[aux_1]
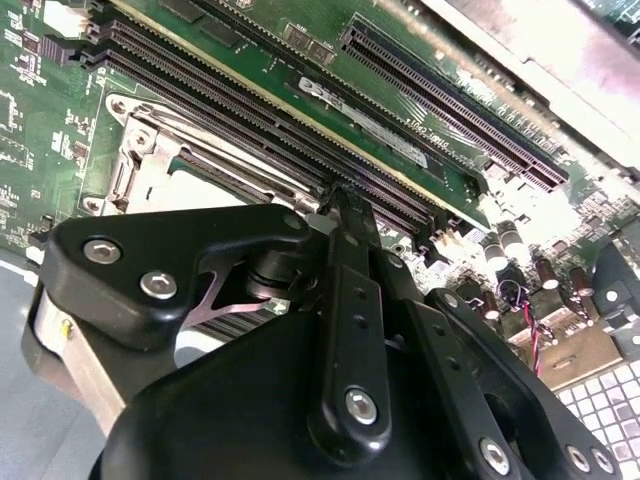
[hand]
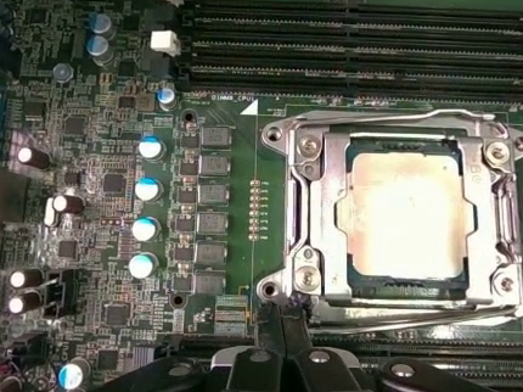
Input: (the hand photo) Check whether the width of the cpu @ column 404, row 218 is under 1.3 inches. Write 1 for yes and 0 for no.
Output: 0
